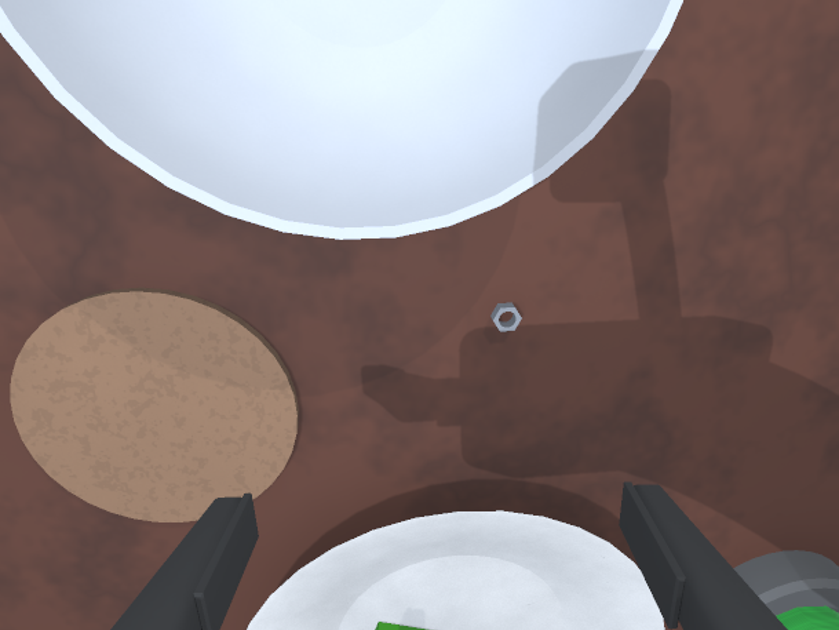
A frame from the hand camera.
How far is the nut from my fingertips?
Distance is 8.8 centimeters.

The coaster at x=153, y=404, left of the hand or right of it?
That's left.

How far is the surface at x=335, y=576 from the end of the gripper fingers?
That's about 12.8 centimeters.

